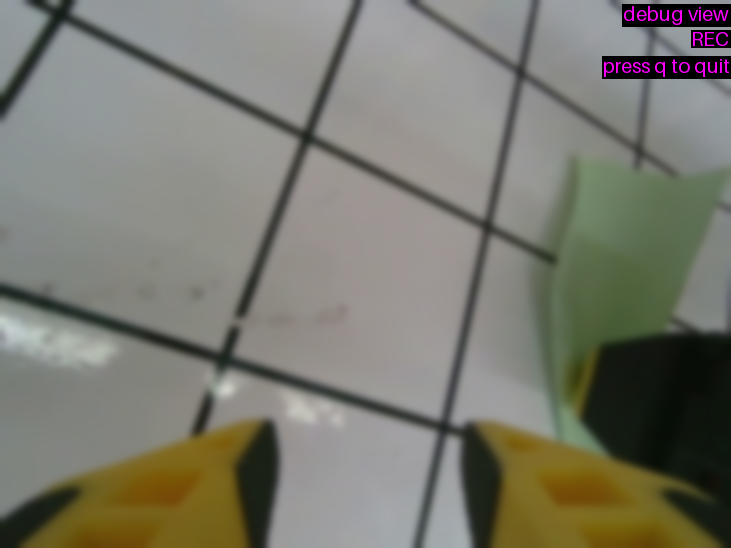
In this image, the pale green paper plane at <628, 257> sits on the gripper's right.
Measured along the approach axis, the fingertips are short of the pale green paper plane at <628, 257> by 17.1 cm.
